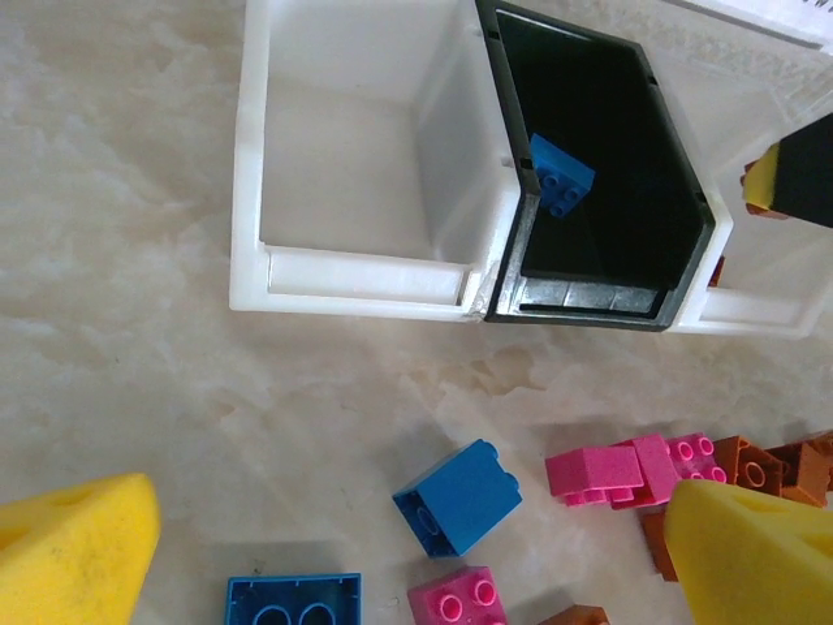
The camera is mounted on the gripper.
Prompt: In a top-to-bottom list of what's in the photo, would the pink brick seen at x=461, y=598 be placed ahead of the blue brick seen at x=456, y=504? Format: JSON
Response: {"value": "no"}

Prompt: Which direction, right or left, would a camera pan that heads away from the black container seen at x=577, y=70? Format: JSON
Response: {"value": "left"}

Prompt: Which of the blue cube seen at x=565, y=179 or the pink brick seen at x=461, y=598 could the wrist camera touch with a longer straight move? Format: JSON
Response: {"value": "the blue cube"}

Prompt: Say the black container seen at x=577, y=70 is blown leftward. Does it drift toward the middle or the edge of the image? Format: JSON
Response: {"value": "the middle"}

